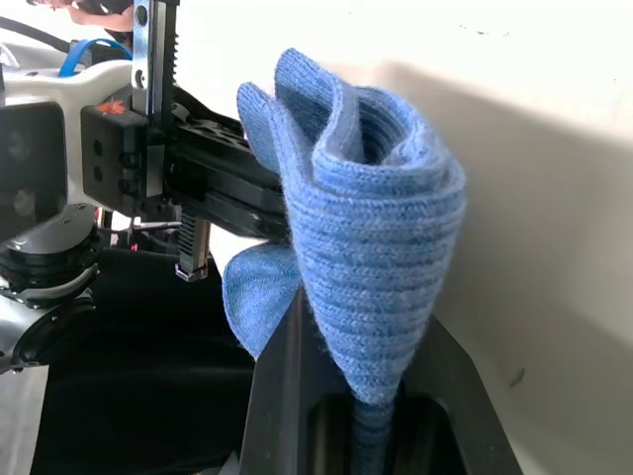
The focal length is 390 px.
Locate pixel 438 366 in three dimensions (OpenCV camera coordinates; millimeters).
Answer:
(20, 22, 63)

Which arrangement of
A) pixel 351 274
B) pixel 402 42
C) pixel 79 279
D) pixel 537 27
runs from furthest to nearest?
pixel 79 279
pixel 402 42
pixel 537 27
pixel 351 274

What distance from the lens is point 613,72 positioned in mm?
68

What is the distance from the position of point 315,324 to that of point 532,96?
64mm

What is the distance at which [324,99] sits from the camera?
0.241 ft

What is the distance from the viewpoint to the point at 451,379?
0.061 meters

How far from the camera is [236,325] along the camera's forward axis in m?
0.122

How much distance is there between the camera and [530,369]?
8.3 cm

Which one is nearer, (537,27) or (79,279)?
(537,27)

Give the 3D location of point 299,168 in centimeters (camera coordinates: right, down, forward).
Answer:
(-0.2, -1.0, 5.8)

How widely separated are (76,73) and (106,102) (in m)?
0.026

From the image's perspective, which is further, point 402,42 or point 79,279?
point 79,279

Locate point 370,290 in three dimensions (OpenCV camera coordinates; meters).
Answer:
(0.008, 0.008, 0.054)

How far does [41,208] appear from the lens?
0.136m

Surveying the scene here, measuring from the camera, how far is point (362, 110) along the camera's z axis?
0.072 meters

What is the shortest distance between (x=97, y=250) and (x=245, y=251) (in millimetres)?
197

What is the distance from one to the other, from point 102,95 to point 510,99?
14.5cm

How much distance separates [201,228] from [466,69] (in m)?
0.130

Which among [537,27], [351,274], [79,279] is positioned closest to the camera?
[351,274]

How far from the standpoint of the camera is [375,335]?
55mm

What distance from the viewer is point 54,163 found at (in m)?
0.137

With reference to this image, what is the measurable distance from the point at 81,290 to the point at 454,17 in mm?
285

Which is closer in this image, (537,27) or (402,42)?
(537,27)
